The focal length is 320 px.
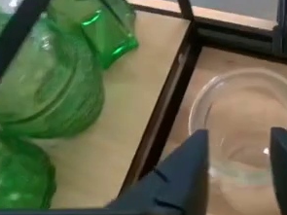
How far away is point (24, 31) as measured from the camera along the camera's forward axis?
11.8 cm

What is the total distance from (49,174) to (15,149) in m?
0.029

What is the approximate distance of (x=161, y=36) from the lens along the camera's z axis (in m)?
0.265

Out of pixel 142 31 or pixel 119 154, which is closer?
pixel 119 154

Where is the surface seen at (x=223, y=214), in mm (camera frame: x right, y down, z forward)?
(61, 82, 238)

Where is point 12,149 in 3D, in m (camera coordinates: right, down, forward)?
(-0.080, 0.026, 0.223)

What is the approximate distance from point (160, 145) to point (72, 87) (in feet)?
0.317

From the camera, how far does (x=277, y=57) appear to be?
0.865ft

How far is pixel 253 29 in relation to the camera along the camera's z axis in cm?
26.9

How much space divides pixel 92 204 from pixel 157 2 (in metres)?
0.202

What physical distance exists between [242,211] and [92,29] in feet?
0.581

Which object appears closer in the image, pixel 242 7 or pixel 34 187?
pixel 34 187

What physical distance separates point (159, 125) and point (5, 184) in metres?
0.111

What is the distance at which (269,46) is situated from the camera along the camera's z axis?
26.0 cm

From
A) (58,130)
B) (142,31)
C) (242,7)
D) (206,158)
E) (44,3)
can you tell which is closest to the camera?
(206,158)

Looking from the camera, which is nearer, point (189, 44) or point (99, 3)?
point (99, 3)

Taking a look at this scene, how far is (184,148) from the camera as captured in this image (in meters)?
0.088

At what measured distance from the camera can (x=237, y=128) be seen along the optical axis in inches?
9.97

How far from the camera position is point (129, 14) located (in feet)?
0.859

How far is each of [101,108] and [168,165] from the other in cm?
17.7

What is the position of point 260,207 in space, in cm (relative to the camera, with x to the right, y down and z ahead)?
(8.7, 7.6, 23.0)

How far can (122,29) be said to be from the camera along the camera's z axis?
0.840 feet

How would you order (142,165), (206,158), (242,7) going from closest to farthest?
(206,158), (142,165), (242,7)
